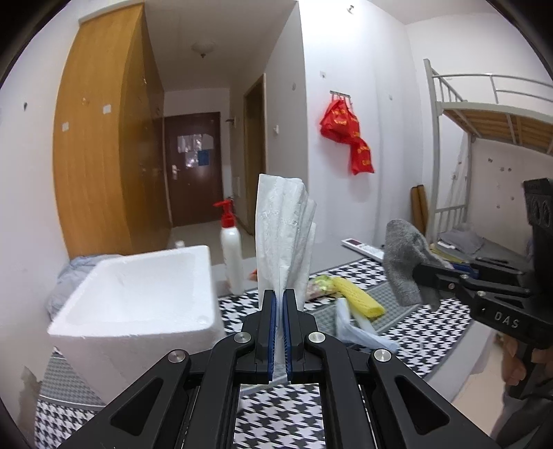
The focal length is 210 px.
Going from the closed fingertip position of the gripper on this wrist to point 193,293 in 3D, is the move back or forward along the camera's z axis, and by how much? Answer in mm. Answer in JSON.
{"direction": "forward", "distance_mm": 48}

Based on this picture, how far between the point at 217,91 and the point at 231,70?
831 millimetres

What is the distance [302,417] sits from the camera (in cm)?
19.0

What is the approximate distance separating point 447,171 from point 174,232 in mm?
4032

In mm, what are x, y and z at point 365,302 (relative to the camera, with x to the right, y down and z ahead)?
(158, 113, 353)

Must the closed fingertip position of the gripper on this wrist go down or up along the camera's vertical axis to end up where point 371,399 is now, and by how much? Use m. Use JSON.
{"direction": "down", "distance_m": 0.024}

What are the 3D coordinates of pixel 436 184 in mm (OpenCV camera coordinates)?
(1065, -377, 1110)

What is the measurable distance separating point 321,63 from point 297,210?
5.601ft

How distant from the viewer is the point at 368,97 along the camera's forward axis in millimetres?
1421

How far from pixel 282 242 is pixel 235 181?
361.2 centimetres

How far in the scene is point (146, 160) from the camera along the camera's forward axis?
178.8 cm

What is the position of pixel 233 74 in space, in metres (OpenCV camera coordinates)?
(-0.719, -2.640, 2.577)

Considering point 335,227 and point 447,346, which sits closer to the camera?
point 447,346

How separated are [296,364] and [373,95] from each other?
2.091m

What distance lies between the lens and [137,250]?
1297 millimetres

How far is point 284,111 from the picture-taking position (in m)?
1.574

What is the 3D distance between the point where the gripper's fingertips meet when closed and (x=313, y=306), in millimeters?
299

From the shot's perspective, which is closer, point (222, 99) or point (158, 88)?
point (158, 88)

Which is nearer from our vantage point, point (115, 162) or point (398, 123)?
point (115, 162)

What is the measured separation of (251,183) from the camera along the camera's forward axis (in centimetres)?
282.9

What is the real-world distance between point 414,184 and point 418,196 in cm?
14.2

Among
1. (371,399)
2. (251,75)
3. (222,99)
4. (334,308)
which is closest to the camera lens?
(371,399)

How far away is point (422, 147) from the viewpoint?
74.65 inches

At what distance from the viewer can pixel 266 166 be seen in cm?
212.8

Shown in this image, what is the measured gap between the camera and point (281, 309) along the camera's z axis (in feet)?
0.365

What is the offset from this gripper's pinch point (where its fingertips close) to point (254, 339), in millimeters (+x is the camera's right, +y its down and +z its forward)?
(-10, 6, -50)

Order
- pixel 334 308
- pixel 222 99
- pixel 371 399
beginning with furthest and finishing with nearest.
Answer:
pixel 222 99 > pixel 334 308 > pixel 371 399
